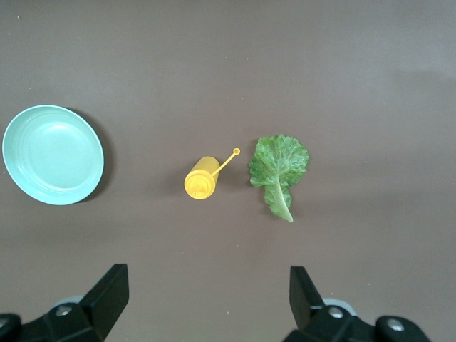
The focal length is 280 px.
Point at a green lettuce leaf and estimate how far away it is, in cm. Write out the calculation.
Pixel: (279, 160)
Endpoints: (267, 204), (285, 136)
Apparent size = sqrt((285 - 267)^2 + (204 - 136)^2) = 70 px
True size ≈ 13.9 cm
Distance = focal length * true size / apparent size = 280 * 13.9 / 70 = 55.6 cm
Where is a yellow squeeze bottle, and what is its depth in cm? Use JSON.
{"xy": [200, 182], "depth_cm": 41.3}
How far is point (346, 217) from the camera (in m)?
0.580
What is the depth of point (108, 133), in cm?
55.1
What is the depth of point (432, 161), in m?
0.552
